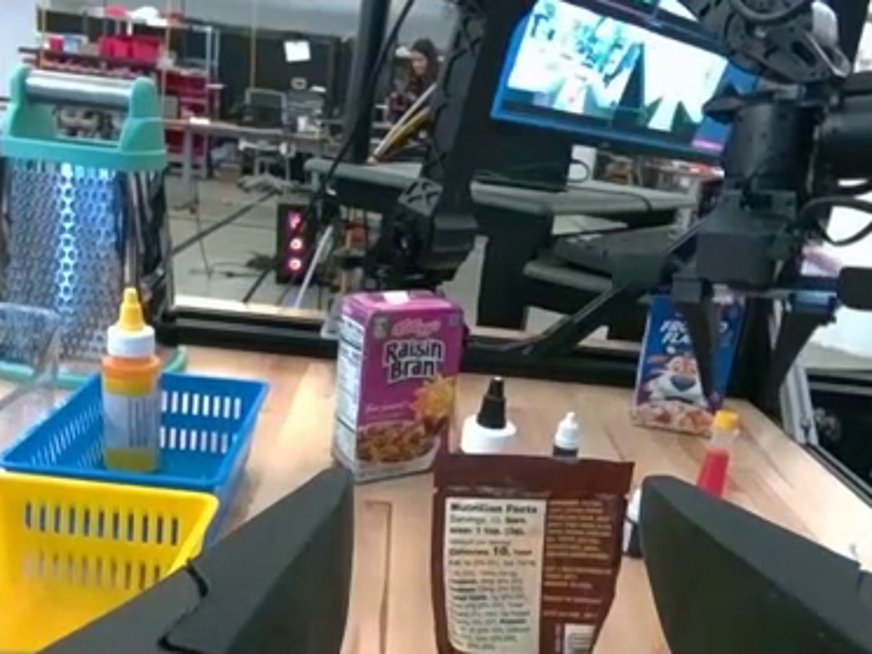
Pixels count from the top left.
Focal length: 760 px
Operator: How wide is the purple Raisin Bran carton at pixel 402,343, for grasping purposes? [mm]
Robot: 87
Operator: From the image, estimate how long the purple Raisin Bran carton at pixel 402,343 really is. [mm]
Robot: 138
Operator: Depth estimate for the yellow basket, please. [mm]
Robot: 363
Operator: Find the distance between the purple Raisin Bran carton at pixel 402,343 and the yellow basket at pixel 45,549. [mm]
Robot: 263
